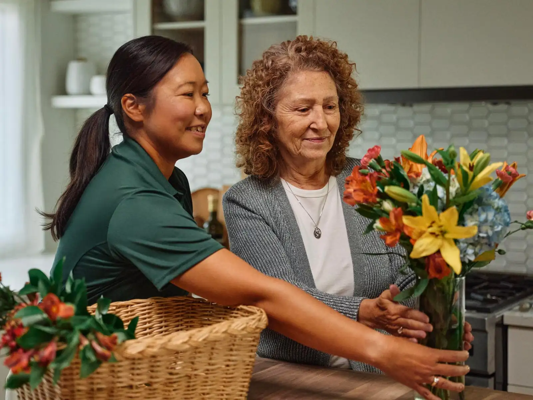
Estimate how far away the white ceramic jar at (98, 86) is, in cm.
374.2
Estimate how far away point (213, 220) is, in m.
3.480
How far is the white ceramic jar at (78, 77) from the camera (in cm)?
385.4
